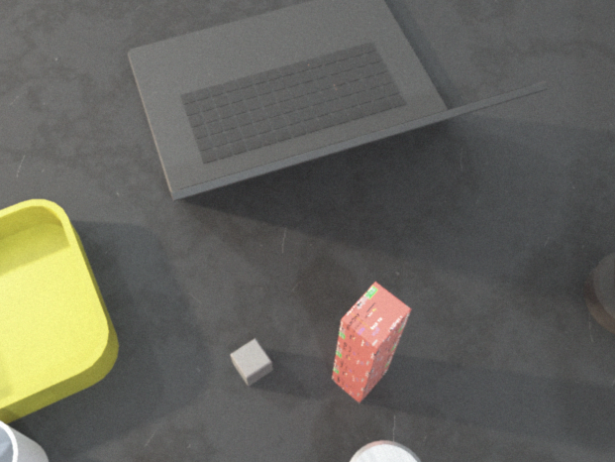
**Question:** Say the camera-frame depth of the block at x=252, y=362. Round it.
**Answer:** 68 centimeters

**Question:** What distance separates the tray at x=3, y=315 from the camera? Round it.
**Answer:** 72 centimeters

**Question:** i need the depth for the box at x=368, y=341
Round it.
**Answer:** 54 centimeters

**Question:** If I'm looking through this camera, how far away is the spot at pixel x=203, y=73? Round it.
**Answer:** 88 centimeters

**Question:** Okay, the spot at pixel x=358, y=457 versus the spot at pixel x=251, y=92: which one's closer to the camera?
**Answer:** the spot at pixel x=358, y=457

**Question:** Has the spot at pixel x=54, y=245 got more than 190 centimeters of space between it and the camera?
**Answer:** nope

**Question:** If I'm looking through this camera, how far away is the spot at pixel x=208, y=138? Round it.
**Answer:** 83 centimeters

